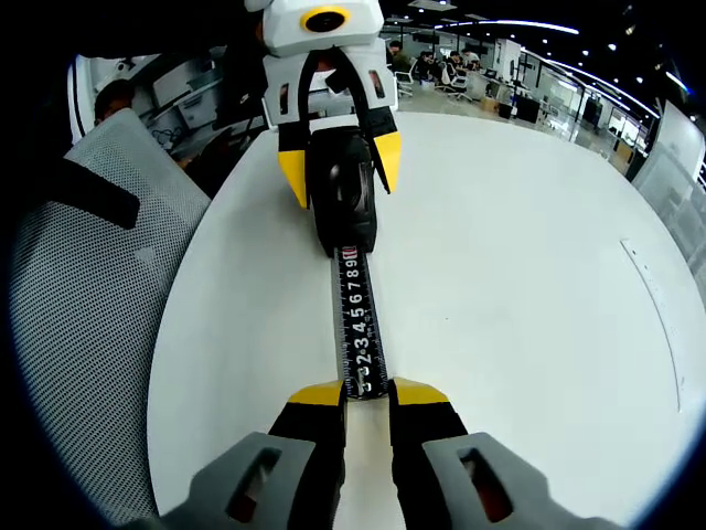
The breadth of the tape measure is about 2.4 centimetres.
